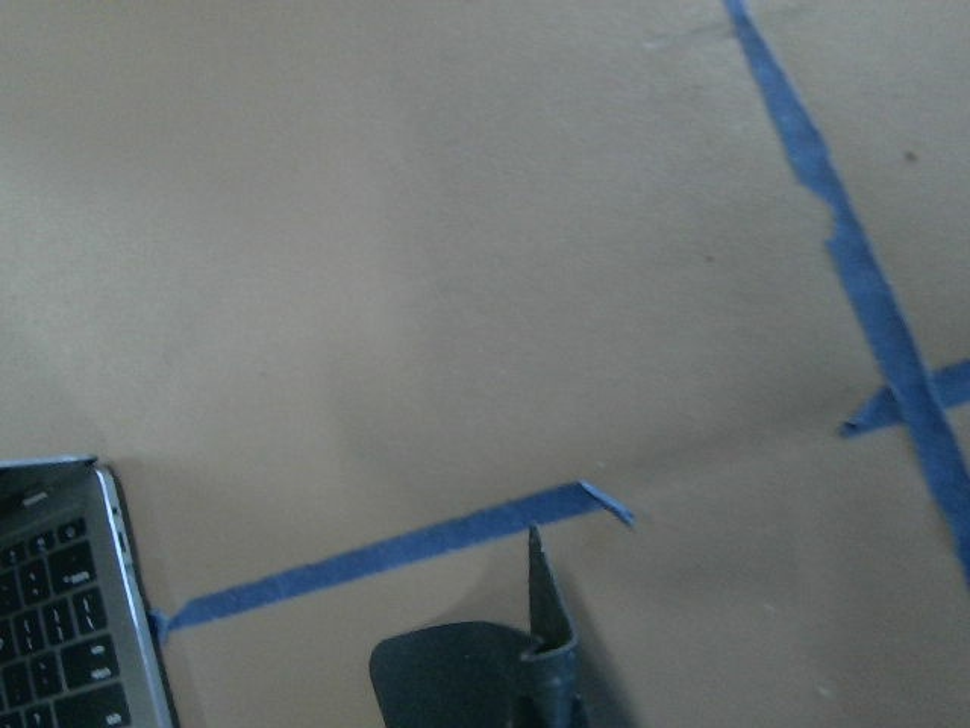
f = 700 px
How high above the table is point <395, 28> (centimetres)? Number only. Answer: 0.0
